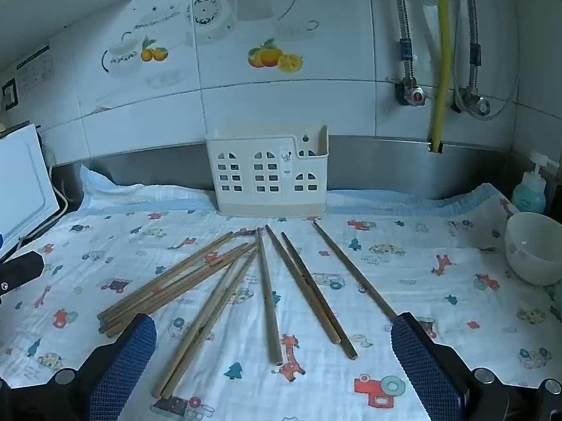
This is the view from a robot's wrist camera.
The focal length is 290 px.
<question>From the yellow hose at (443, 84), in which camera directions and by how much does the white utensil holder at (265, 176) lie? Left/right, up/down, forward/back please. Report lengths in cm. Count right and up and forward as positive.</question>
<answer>-32.3, -18.1, 4.5</answer>
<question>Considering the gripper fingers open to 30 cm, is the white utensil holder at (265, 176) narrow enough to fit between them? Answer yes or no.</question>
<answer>yes</answer>
